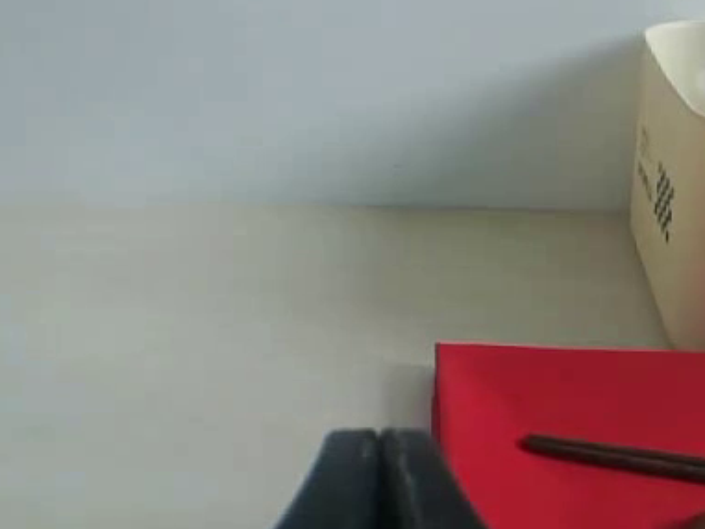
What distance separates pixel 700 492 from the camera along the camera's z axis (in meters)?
0.403

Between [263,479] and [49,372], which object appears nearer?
[263,479]

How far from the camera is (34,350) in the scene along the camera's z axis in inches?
20.58

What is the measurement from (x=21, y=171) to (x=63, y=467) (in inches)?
13.44

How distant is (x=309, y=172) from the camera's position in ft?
2.256

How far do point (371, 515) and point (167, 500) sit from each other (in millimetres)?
342

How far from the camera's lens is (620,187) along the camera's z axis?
2.202 feet

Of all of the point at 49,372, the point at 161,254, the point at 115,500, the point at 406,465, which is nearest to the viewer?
the point at 406,465

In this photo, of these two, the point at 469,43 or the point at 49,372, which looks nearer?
the point at 49,372

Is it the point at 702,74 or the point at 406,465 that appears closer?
the point at 406,465

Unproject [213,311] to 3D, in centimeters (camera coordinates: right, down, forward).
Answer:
(-8.5, 2.9, 56.3)

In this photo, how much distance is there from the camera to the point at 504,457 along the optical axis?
419mm

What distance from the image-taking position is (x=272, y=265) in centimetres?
61.5

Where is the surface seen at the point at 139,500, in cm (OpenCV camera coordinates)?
(-9.6, 10.6, 41.6)

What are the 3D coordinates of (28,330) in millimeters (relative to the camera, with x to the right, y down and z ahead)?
(-190, 38, 543)

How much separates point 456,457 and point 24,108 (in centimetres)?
45.1

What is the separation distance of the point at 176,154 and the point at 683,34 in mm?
373

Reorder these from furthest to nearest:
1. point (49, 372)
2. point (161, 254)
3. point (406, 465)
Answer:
point (161, 254) → point (49, 372) → point (406, 465)

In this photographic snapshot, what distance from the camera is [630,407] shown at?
1.481 ft

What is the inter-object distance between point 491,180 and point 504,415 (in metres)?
0.274

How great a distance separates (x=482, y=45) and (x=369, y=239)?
15.8 centimetres

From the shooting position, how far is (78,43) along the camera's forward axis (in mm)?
663

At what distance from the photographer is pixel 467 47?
63.7 cm
